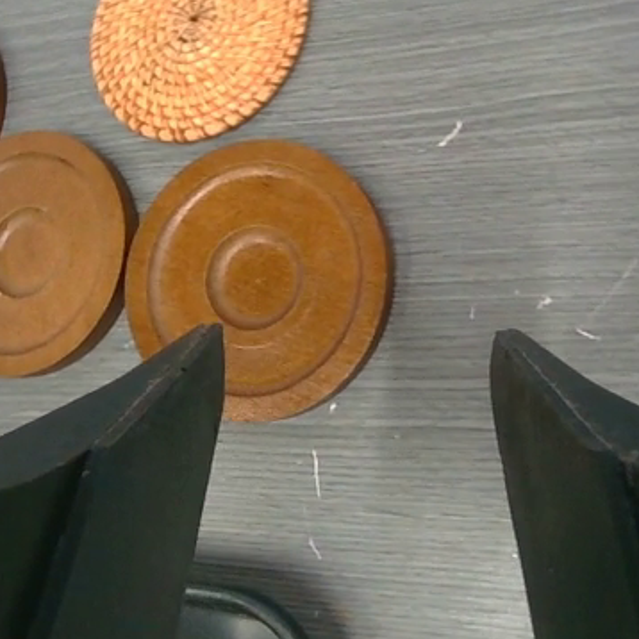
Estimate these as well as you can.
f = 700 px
Q: Is the tool tip left of the woven coaster seen at <202, 13>?
A: no
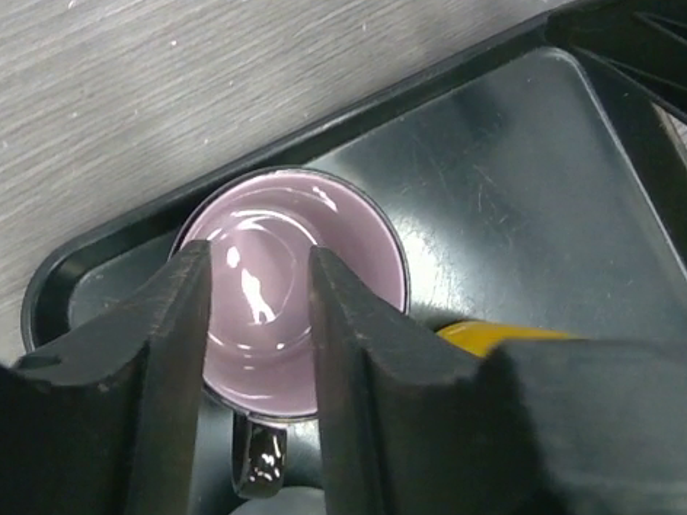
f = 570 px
Q: Is the tool tip left of the translucent purple cup seen at <291, 202>?
A: yes
